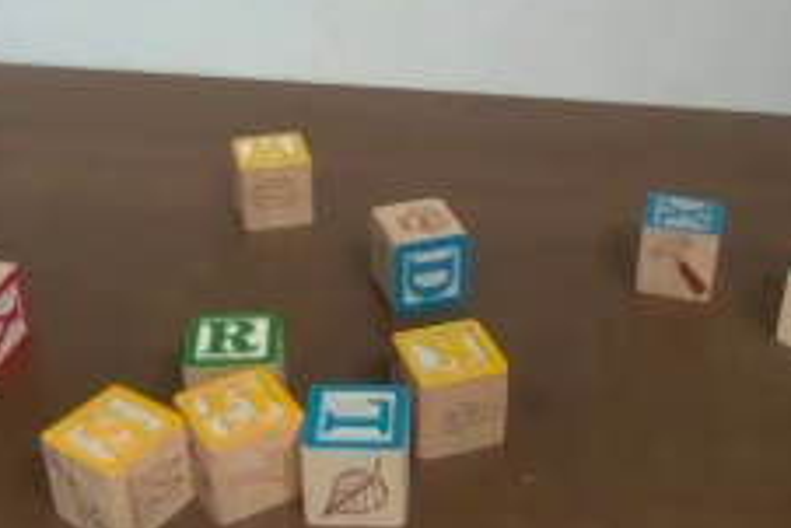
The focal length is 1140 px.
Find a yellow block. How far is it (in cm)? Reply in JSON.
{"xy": [453, 354], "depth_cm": 36.9}
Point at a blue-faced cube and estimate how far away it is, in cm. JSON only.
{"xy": [358, 414], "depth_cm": 34.0}
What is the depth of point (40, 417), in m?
0.38
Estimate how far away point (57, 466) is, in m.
0.33
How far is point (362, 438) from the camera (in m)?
0.33
